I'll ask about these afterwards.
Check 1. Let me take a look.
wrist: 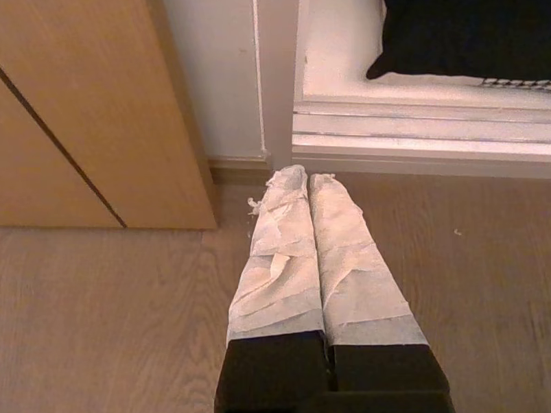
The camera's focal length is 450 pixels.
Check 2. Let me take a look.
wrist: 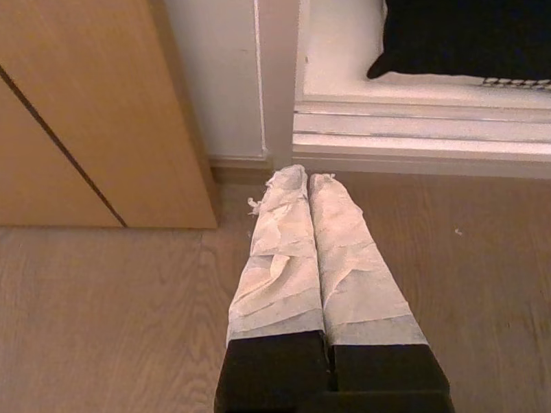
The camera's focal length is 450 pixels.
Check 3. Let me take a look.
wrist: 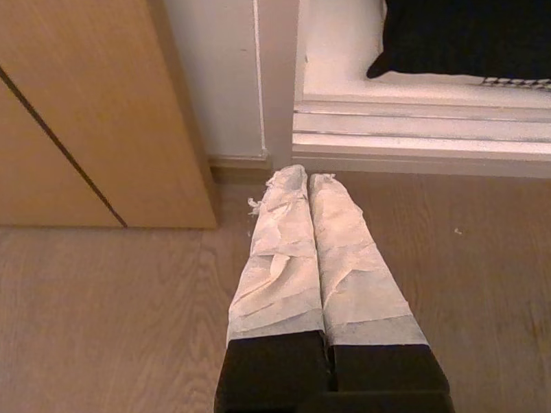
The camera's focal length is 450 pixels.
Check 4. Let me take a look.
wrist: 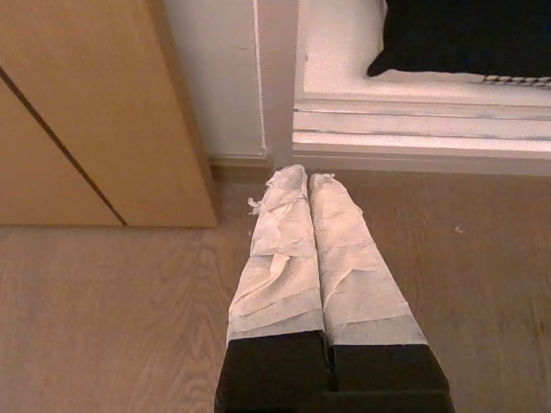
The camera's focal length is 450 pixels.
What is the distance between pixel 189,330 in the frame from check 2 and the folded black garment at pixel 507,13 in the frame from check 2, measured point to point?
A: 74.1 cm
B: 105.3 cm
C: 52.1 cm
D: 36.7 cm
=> A
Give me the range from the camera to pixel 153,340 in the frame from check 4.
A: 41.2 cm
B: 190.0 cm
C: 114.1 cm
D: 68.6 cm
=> D
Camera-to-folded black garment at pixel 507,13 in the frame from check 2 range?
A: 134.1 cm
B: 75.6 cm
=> B
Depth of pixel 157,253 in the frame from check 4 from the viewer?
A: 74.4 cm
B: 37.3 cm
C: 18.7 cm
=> A
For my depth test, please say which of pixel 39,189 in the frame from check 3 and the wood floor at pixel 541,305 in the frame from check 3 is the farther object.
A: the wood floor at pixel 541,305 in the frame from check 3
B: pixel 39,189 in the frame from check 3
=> A
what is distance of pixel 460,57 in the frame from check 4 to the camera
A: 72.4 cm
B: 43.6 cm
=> A
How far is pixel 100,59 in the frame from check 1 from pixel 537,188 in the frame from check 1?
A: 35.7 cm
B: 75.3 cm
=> B
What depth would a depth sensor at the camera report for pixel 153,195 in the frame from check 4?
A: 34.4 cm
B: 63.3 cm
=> B
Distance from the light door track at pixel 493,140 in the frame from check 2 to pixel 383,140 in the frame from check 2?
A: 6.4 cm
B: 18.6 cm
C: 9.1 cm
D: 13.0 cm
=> B
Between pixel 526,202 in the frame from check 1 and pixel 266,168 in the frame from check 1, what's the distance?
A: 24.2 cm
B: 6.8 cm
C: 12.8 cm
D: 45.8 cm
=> D
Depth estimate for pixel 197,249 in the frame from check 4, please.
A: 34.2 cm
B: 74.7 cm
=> B
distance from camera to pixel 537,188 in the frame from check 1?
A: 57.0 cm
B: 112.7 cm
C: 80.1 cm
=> C
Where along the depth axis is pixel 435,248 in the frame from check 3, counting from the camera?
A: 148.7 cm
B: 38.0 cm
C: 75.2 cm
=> C
